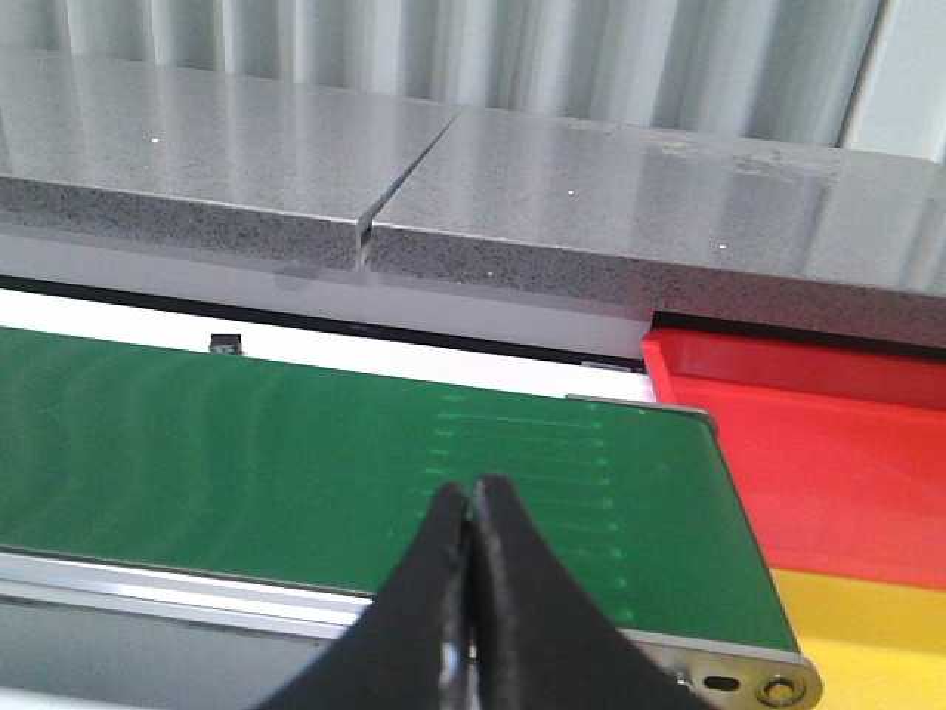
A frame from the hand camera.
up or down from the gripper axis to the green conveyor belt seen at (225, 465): down
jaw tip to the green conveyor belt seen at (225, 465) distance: 0.21m
